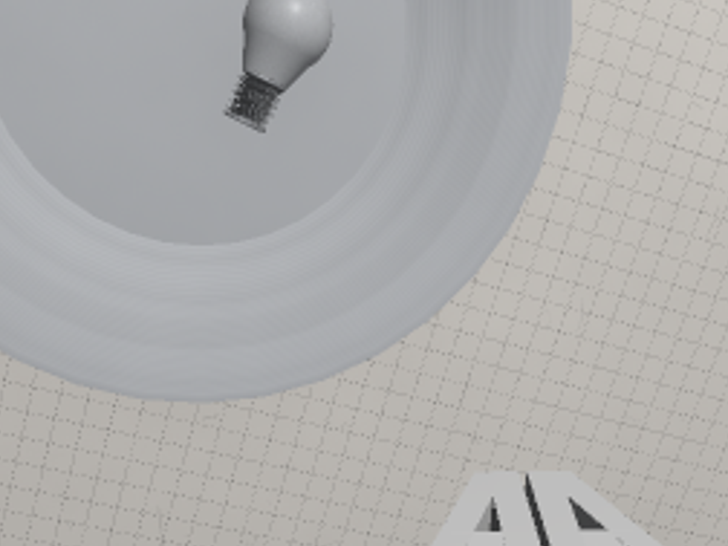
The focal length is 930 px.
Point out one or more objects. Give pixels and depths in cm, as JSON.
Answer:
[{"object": "plate", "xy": [102, 67], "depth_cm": 33.4}, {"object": "bulb", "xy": [278, 44], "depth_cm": 31.7}]

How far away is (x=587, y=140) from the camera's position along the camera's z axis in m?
0.376

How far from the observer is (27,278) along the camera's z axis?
330 mm

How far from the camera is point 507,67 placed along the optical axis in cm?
34.8

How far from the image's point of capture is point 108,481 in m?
0.363

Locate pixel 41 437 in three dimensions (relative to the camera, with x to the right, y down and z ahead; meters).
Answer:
(-0.126, 0.064, 0.355)

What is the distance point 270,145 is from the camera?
349mm

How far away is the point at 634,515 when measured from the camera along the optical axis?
41.0 centimetres

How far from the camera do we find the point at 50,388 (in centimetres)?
35.3

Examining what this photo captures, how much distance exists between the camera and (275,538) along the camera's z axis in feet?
1.246
